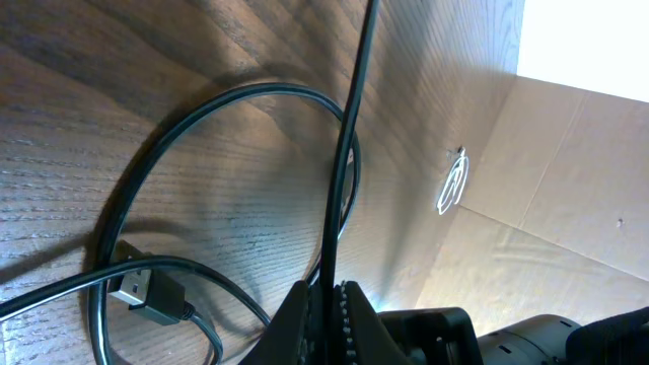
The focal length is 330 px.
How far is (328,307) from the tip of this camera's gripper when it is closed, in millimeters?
6

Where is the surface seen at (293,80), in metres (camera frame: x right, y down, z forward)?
(-0.015, -0.046, 0.146)

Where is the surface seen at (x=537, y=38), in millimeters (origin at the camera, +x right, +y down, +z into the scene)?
(485, -335, 750)

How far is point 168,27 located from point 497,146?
40.09 inches

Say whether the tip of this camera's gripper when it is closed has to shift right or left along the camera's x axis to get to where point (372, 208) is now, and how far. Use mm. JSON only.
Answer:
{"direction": "right", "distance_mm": 44}

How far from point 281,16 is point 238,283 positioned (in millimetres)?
128

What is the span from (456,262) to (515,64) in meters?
0.590

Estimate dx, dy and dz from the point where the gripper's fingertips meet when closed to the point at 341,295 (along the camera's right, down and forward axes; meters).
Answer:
(0.005, -0.003, -0.005)

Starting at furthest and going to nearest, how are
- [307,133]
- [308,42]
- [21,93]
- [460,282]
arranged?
[460,282], [307,133], [308,42], [21,93]

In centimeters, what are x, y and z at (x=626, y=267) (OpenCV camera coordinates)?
(75.7, 21.3, 82.5)

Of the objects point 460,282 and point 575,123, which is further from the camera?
point 460,282

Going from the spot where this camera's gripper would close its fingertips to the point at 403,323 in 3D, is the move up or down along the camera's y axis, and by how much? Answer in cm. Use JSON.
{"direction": "down", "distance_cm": 3.4}

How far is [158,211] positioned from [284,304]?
6.3 centimetres

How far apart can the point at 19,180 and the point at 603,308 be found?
1161mm

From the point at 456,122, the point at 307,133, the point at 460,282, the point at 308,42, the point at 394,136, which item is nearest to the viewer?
the point at 308,42

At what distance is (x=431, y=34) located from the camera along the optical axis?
267 mm

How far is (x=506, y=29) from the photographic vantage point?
544mm

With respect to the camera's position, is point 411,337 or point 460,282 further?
point 460,282

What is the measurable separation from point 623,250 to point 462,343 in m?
0.982

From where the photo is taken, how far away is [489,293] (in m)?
0.989

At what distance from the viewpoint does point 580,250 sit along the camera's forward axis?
87.3cm

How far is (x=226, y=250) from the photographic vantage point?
153mm

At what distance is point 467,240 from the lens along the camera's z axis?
1011 mm

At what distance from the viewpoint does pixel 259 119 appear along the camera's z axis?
0.449 ft

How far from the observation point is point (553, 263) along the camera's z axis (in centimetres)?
90.6

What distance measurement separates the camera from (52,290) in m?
0.090

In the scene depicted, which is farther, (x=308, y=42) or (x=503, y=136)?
(x=503, y=136)
